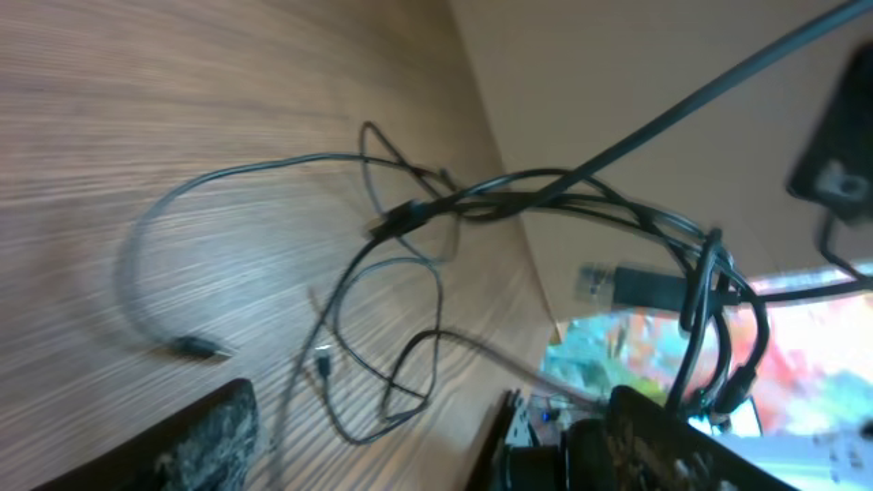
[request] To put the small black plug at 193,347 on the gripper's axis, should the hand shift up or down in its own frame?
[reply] down
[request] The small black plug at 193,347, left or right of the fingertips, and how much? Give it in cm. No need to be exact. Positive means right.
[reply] -13
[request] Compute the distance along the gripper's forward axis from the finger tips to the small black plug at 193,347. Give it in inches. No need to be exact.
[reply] 5
